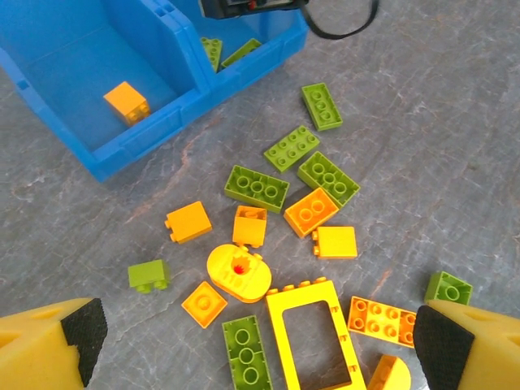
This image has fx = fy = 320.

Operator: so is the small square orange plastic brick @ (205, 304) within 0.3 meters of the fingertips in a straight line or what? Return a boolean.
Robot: true
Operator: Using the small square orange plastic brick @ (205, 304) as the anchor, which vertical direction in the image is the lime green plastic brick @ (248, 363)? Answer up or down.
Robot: down
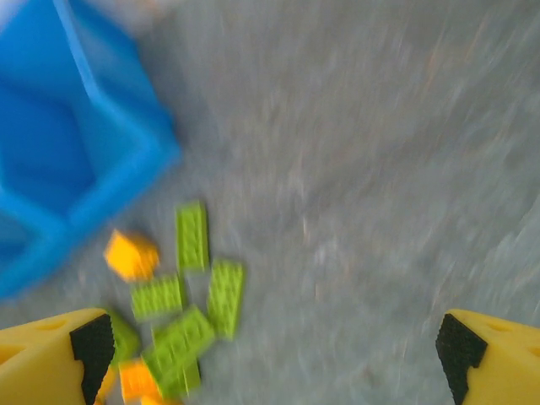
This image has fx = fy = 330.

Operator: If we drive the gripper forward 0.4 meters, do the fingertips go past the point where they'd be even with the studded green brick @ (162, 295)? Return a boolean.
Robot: true
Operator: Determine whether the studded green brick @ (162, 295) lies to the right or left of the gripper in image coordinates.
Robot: left
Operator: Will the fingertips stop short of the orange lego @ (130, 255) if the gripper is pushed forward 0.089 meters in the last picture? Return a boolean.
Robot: true
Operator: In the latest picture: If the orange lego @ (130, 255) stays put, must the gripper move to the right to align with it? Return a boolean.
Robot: false
